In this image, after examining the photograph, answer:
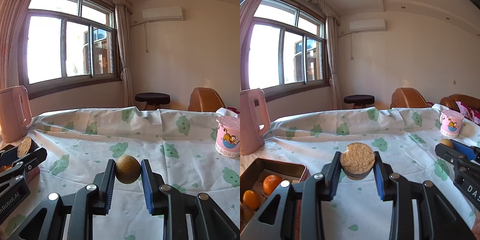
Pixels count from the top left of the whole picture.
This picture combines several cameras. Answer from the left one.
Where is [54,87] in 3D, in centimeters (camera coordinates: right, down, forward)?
(-74.0, -37.3, 126.5)

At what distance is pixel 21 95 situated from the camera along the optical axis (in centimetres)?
37.5

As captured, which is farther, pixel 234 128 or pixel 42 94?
pixel 42 94

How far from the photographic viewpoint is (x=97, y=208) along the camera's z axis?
0.062 meters

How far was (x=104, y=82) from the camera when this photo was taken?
199.1cm

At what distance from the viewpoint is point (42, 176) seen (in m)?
0.216

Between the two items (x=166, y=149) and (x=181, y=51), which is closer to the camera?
(x=166, y=149)

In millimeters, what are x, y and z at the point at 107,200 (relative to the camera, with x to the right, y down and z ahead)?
(-8, 51, 70)

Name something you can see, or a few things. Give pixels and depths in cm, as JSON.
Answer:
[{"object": "small round brown fruit", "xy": [128, 169], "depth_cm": 10.3}, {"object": "cut fruit", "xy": [23, 146], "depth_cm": 12.7}]

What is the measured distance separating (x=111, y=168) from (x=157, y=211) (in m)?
0.054

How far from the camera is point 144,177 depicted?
0.304 feet

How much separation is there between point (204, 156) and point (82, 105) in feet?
5.327

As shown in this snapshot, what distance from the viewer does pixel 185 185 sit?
0.176 m

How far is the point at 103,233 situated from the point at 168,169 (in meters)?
0.169

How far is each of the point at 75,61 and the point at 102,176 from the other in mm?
1816

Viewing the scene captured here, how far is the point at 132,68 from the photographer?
2460 mm

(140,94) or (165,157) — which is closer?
(165,157)

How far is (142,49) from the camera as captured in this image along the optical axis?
2.252 meters
